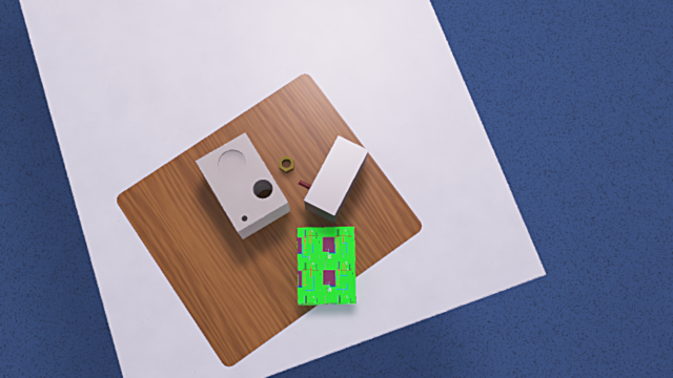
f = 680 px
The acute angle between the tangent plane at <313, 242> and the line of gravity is 90 degrees.
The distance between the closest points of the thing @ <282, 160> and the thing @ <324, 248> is 10.3 centimeters.
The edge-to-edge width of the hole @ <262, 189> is 3.3 centimeters.
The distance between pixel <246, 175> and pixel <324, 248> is 17.8 centimeters.
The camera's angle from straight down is 13 degrees.
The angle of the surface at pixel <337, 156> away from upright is 90 degrees.
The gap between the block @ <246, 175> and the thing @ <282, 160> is 2.2 centimeters.
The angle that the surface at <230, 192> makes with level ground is 0 degrees.
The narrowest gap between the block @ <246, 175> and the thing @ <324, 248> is 3.6 centimeters.
